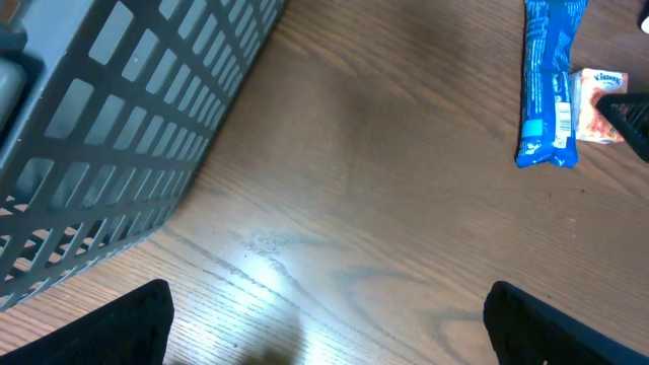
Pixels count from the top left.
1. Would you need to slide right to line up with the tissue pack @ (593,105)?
yes
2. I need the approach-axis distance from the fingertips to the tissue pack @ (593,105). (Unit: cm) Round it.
In the pointing direction, the distance still to close between the jaws and the tissue pack @ (593,105) is 28 centimeters.
